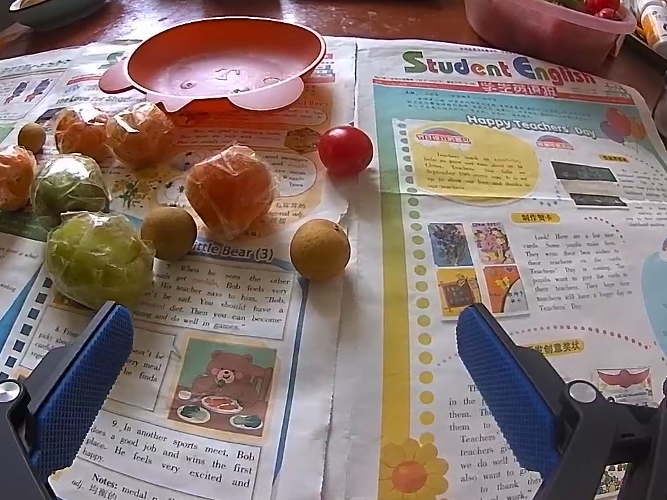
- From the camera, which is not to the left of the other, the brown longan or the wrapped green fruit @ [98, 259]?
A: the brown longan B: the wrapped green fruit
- A
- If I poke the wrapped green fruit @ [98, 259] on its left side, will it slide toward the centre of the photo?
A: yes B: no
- A
